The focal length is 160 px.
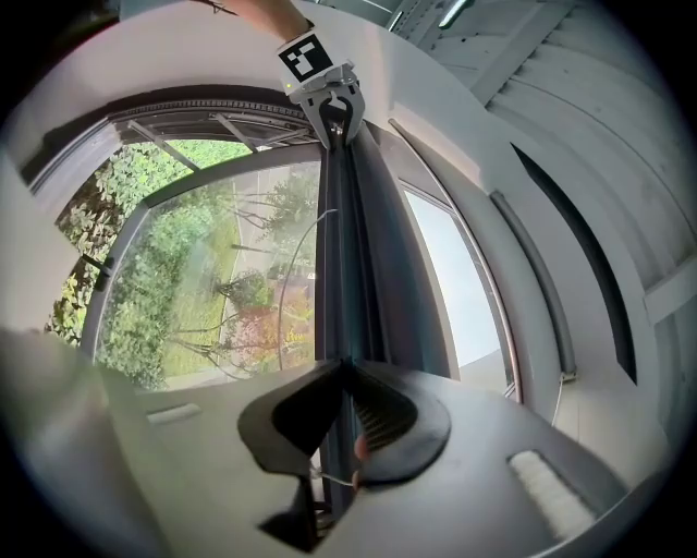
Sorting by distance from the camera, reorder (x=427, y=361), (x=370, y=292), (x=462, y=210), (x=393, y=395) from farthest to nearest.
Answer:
(x=462, y=210) > (x=370, y=292) > (x=427, y=361) > (x=393, y=395)

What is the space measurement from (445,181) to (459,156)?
43.0 cm

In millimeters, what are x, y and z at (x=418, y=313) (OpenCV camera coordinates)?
(59, 28, 126)

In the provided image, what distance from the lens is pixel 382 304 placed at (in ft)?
0.441

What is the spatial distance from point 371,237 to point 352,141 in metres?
0.216

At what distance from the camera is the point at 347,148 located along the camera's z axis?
0.780 feet

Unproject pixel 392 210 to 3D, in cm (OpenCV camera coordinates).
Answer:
(5.0, -7.3, 16.7)

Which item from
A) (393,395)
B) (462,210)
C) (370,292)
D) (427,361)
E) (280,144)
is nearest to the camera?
(393,395)

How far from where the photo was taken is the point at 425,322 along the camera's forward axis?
0.122 m

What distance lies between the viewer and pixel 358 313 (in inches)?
5.03

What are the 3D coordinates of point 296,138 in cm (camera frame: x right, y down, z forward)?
(-13.1, -37.6, 36.1)

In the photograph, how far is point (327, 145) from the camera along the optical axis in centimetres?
24.4

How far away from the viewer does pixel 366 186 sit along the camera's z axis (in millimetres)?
184

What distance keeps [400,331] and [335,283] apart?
6.4cm

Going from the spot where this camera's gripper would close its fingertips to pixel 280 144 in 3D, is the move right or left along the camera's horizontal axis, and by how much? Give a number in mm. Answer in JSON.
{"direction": "left", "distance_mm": 170}

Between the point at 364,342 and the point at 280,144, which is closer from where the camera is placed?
the point at 364,342

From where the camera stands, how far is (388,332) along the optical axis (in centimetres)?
12.5

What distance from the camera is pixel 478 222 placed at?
16.0 cm

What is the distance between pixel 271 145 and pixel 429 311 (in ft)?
1.745

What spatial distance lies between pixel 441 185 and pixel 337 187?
0.144m

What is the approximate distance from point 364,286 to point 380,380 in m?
0.079

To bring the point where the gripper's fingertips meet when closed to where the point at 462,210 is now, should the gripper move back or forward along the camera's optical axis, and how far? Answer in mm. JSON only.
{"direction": "forward", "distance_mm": 62}

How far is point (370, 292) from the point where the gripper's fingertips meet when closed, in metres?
0.060

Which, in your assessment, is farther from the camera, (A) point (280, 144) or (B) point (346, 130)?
(A) point (280, 144)

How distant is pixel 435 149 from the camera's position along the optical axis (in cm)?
41.0

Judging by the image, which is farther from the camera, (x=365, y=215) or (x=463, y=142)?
(x=463, y=142)

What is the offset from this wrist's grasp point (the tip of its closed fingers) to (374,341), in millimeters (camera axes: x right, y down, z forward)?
(29, -4, 19)
